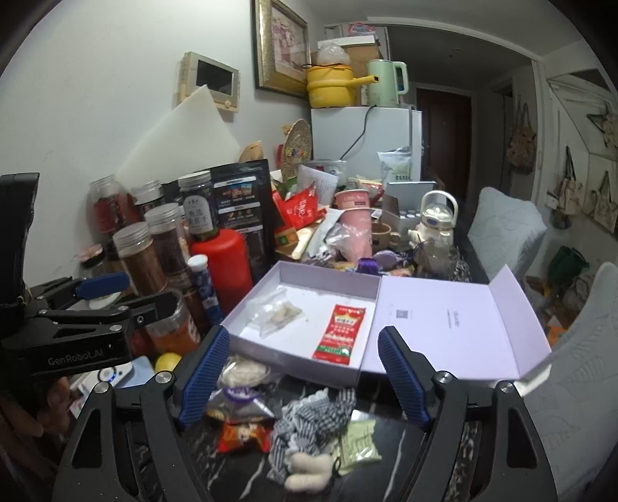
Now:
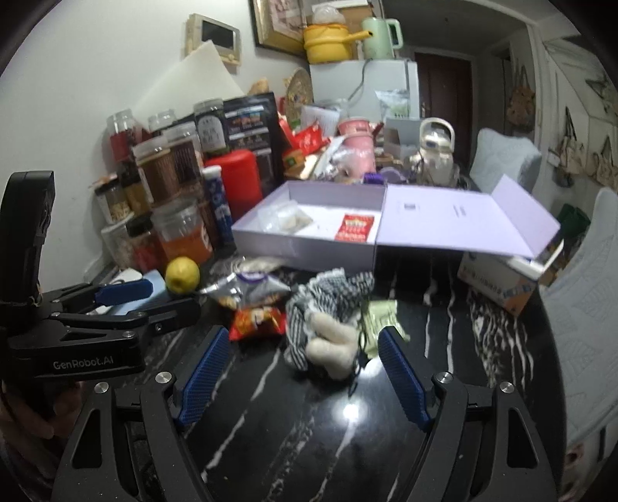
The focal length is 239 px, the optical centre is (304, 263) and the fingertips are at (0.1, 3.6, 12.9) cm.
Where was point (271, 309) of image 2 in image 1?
[256, 427]
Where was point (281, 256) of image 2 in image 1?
[267, 363]
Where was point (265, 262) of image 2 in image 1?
[250, 374]
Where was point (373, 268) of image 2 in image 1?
[356, 386]
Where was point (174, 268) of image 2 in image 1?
[162, 363]
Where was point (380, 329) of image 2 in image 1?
[355, 451]
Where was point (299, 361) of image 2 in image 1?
[280, 479]
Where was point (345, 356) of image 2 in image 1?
[319, 484]
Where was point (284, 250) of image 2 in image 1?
[270, 358]
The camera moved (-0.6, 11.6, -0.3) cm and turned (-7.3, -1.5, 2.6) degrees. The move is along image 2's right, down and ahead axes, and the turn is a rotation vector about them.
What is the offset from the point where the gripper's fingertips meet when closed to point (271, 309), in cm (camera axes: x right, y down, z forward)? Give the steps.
Match in image 1: (256, 427)
Lens distortion: too large to triangulate
Depth ≈ 26.1 cm
Right of the camera = (x - centre x) * depth / focal length = (271 - 304) * 26.1 / 239 = -3.6 cm
Down from the camera = (y - centre y) * depth / focal length = (309 - 263) * 26.1 / 239 = 5.0 cm
Offset = (right, down, depth) - fingertips = (-3.6, 5.0, 26.1) - (0.1, 3.6, 12.9) = (-3.7, 1.4, 13.2) cm
Between the fingers? no
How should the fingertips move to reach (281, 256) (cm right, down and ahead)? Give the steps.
Match in image 1: (267, 363)
Lens distortion: too large to triangulate
Depth ≈ 35.4 cm
Right of the camera = (x - centre x) * depth / focal length = (281 - 304) * 35.4 / 239 = -3.4 cm
Down from the camera = (y - centre y) * depth / focal length = (256 - 263) * 35.4 / 239 = -1.0 cm
Offset = (right, down, depth) - fingertips = (-3.4, -1.0, 35.4) - (0.1, 3.6, 12.9) = (-3.5, -4.6, 22.5) cm
Between the fingers? no
